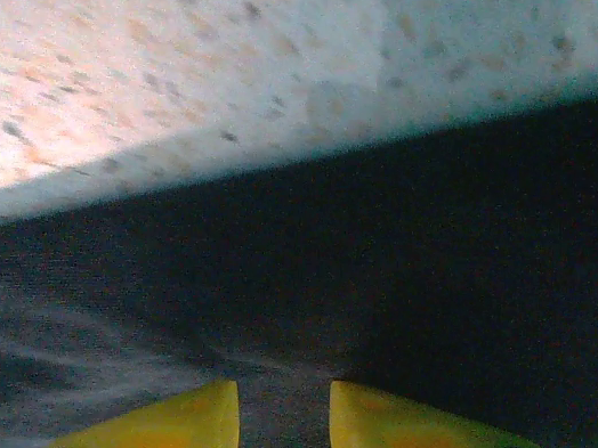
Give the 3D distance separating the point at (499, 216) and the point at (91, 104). ~0.071 metres
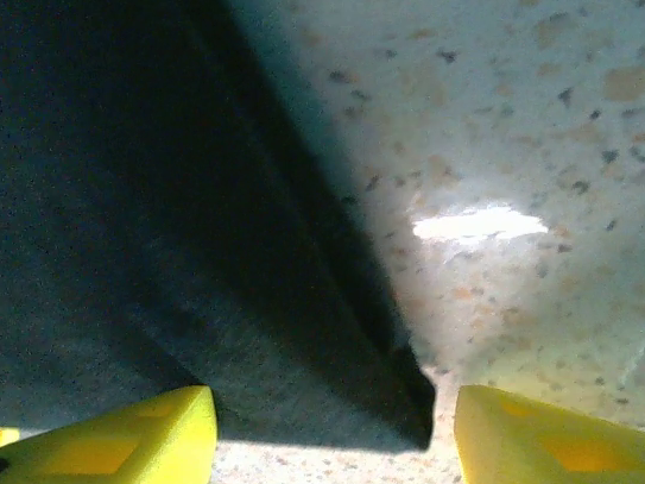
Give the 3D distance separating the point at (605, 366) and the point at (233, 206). ~0.066 metres
